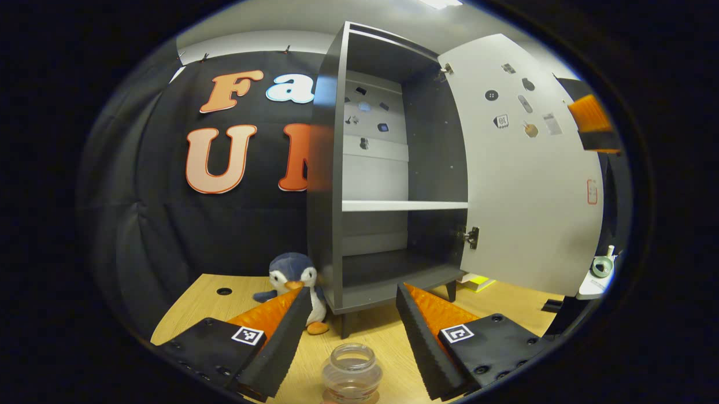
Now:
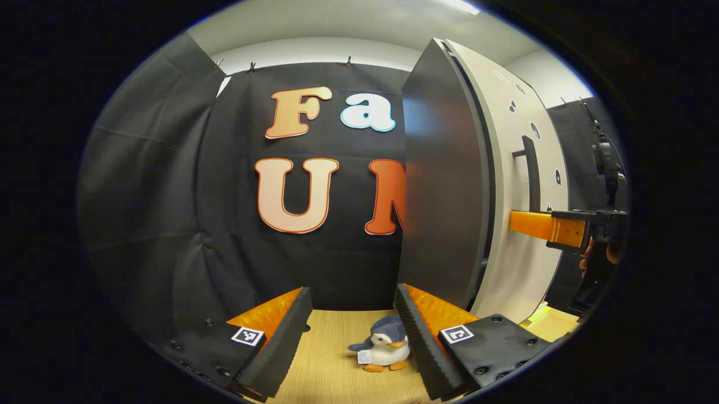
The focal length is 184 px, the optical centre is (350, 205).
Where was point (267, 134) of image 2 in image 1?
[201, 110]
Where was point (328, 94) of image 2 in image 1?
[259, 76]
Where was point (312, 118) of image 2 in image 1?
[241, 95]
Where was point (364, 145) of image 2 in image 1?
[283, 114]
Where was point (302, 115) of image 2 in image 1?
[234, 93]
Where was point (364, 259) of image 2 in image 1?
[278, 216]
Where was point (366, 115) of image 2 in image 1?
[288, 90]
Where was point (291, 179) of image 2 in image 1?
[215, 145]
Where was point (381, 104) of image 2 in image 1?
[304, 82]
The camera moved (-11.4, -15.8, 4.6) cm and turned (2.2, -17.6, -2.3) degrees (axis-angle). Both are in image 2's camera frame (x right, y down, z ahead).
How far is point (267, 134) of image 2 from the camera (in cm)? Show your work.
Match in image 1: (201, 110)
Lens distortion: too large to triangulate
Depth: about 68.4 cm
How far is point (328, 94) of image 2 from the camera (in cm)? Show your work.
Match in image 1: (259, 76)
Lens distortion: too large to triangulate
Depth: about 70.6 cm
